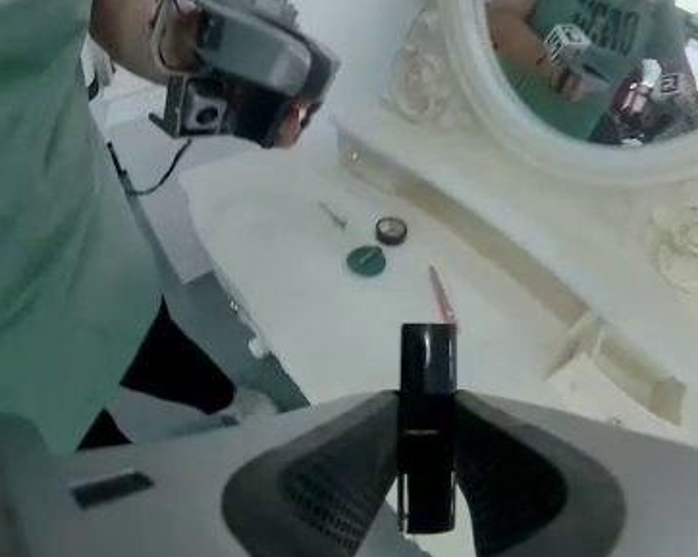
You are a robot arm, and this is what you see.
Input: I need to know if the short black makeup tube near (429, 421) is closer than 30 centimeters to the camera.
1: No
2: Yes
Output: 2: Yes
Input: What distance is the thin stick near (330, 218) from the camera at?
1: 47.3 centimeters
2: 22.4 centimeters
3: 10.6 centimeters
4: 100.2 centimeters
Output: 1: 47.3 centimeters
Input: Measure the spot at pixel (405, 87) to the thin stick near (330, 218), straight line.
1: 43.8 centimeters
2: 100.9 centimeters
3: 66.5 centimeters
4: 28.9 centimeters
Output: 4: 28.9 centimeters
Input: Let me know how far beyond the spot at pixel (662, 145) the spot at pixel (473, 261) sits along the viewing direction.
1: 21.6 centimeters
2: 44.8 centimeters
Output: 1: 21.6 centimeters
Input: Depth of the spot at pixel (575, 396) from the viewer?
1: 15.0 centimeters
2: 25.1 centimeters
Output: 2: 25.1 centimeters
